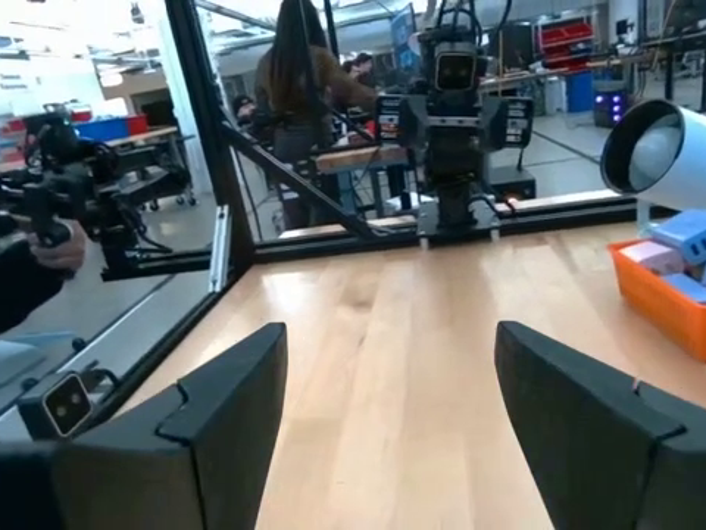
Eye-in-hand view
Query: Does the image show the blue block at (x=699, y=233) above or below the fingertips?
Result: above
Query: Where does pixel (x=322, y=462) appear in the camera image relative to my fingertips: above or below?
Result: below
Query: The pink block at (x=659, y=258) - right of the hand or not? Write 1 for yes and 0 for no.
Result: 1
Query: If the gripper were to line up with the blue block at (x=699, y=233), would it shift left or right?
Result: right
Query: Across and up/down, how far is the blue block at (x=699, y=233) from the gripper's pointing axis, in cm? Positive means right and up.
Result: (29.8, -6.8)
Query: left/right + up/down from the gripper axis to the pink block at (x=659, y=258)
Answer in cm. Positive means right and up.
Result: (27.0, -9.3)
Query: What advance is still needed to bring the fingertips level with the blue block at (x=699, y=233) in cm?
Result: 30.9
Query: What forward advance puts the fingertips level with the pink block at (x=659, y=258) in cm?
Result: 31.2
